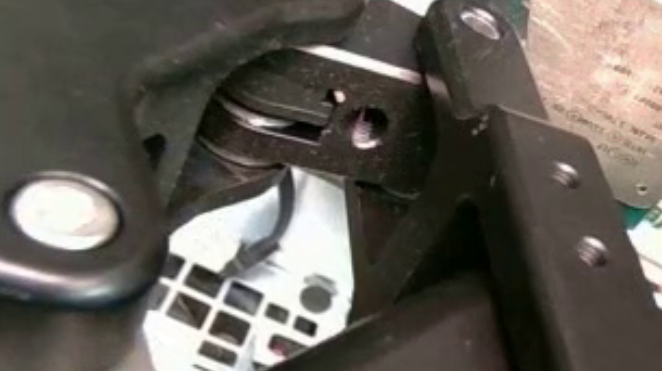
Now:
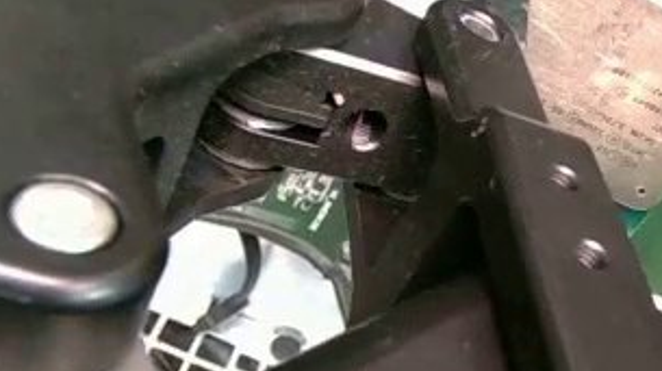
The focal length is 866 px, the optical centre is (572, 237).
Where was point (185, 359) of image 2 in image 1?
[213, 305]
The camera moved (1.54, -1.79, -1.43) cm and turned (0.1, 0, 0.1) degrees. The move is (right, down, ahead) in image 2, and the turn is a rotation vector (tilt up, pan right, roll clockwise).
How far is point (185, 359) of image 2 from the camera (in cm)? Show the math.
Same point in image 1: (213, 305)
Lens distortion: small
Corrected for the turn = (213, 305) rotated by (-0.1, 0, -0.1) degrees = (213, 307)
Parallax in y = 307 - 359 = -52 px
Pixels from centre = 307 - 237 = 70 px
Depth = (focal length * move down - pixels from centre * move ahead) / parallax = (866 * (-1.79) - 70 * (-1.43)) / (-52) = (-1550.14 - (-100.1)) / (-52) = -1450.04 / (-52) = 27.9 cm
